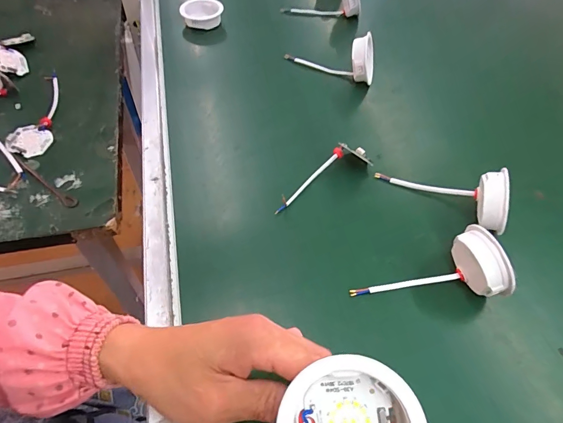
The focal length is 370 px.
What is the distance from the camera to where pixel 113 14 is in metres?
0.681

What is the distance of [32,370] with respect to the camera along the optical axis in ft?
0.763

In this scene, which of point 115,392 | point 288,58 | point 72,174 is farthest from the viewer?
point 288,58

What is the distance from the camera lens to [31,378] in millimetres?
234

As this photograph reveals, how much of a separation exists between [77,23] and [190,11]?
0.213 meters

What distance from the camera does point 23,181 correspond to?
451mm

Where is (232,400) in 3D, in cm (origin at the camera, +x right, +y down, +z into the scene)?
(-2.8, 10.8, 21.0)

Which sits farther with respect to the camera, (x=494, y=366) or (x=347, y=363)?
(x=494, y=366)

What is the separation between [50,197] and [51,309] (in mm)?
251

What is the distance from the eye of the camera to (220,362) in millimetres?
214

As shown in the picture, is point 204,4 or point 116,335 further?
point 204,4

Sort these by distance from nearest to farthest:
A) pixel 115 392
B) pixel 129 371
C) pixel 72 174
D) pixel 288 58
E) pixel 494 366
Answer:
pixel 129 371, pixel 494 366, pixel 115 392, pixel 72 174, pixel 288 58

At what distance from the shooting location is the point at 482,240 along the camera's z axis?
353 millimetres

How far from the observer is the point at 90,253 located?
601mm

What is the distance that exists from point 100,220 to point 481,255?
1.357 ft

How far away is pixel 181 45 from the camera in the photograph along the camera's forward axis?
0.628m

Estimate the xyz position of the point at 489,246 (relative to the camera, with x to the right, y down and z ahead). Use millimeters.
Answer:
(198, 34, 350)

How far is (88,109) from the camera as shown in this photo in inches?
20.94

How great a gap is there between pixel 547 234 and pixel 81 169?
0.622m

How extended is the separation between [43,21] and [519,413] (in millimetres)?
888

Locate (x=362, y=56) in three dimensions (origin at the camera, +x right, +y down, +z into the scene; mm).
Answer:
(118, -226, 533)

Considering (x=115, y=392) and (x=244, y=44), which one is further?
(x=244, y=44)

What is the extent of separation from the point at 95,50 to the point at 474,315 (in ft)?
2.244
